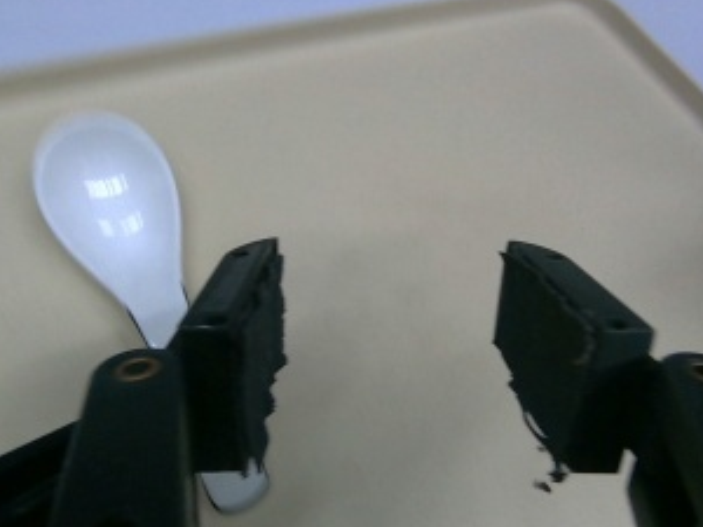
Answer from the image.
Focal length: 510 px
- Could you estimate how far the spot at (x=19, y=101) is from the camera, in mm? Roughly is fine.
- It's about 198 mm away.
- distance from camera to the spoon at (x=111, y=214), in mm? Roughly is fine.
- Close to 171 mm.
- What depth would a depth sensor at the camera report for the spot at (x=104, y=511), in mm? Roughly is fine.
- 49 mm from the camera.
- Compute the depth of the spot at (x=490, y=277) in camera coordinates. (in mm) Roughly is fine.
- The camera is 208 mm from the spot at (x=490, y=277).
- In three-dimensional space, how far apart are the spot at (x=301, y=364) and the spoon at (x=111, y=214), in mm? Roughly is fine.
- About 82 mm apart.
